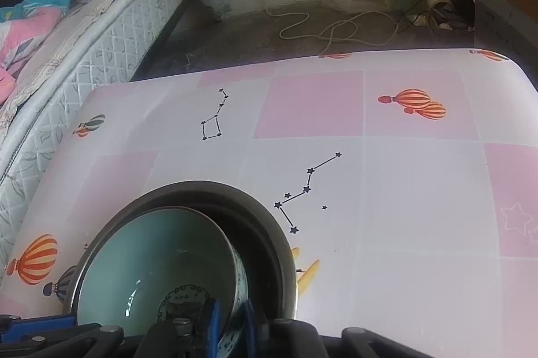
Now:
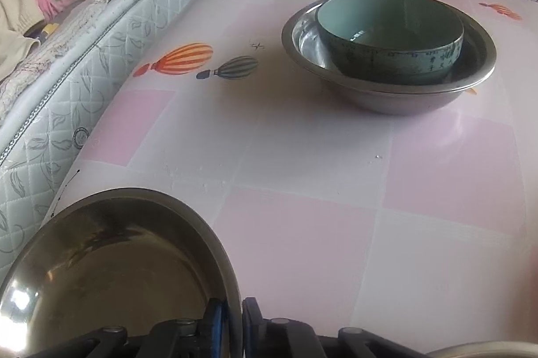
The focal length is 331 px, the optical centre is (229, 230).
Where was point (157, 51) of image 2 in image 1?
[22, 238]
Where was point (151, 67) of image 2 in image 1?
[15, 265]
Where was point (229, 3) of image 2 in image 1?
[83, 157]
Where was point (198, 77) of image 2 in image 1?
[44, 292]
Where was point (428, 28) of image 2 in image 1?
[211, 281]
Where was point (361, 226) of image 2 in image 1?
out of view
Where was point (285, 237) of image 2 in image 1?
out of view
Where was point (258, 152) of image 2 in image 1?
out of view
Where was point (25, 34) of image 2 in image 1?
out of view
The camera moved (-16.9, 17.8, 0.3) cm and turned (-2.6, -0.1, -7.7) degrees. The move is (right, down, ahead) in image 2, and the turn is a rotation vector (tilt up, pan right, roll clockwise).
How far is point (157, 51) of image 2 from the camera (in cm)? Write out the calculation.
Match in image 1: (22, 238)
Lens distortion: too large to triangulate
Depth by eye ≈ 35.4 cm
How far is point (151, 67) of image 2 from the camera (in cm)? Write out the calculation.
Match in image 1: (15, 265)
Lens distortion: too large to triangulate
Depth by eye ≈ 33.7 cm
